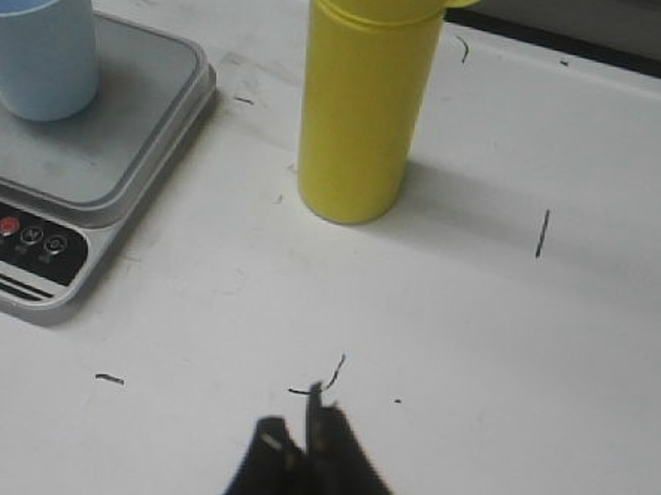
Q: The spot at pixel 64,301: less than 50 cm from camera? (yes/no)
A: Yes
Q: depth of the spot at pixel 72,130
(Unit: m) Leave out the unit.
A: 0.414
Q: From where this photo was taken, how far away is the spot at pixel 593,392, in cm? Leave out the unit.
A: 39.9
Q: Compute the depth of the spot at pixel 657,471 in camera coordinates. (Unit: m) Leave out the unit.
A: 0.376
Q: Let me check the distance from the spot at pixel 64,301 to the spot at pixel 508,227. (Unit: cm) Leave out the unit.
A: 26.3
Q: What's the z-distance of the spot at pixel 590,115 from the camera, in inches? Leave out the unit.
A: 20.4
